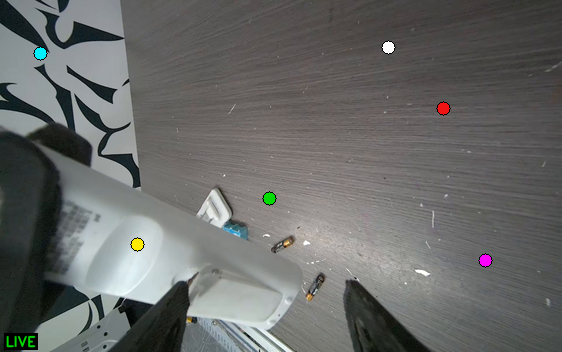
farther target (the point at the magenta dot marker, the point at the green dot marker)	point at the green dot marker
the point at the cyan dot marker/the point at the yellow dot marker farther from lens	point at the cyan dot marker
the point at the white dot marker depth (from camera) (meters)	0.20
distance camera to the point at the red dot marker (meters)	0.18
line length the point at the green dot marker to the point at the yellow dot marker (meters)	0.24
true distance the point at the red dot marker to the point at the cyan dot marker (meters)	0.82
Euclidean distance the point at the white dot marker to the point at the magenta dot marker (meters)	0.21
